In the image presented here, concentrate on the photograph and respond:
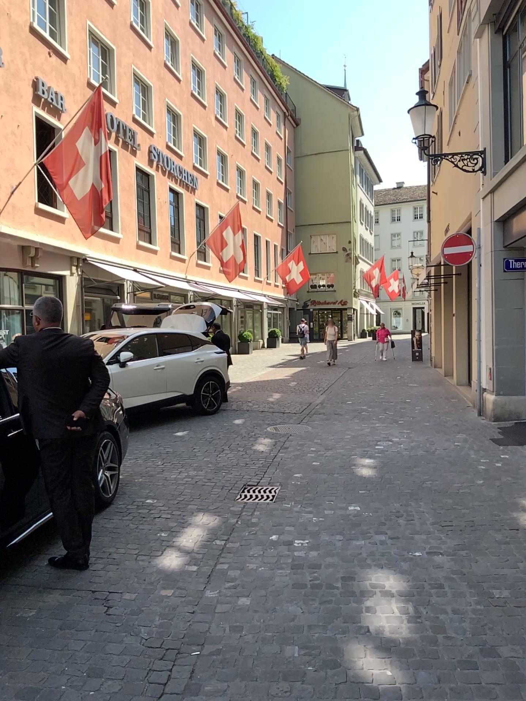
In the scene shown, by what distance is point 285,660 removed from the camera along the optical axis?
2.81 meters

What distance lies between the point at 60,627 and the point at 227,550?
136cm

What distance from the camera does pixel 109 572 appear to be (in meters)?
3.85

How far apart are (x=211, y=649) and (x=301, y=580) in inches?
35.8

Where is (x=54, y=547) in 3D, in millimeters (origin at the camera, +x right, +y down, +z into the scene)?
(-1524, 1452, 4262)

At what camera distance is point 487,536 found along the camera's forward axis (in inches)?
167

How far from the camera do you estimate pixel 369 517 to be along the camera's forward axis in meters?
4.77

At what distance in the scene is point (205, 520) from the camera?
4.86 metres

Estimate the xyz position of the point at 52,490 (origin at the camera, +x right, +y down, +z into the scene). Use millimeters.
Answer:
(-1441, 964, 3977)

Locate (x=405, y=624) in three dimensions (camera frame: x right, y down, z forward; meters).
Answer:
(0.74, 1.45, 3.07)

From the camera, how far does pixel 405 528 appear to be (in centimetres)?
447

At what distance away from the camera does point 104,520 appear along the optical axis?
489 centimetres

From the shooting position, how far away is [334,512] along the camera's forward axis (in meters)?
4.97

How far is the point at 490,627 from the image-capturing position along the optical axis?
300 cm
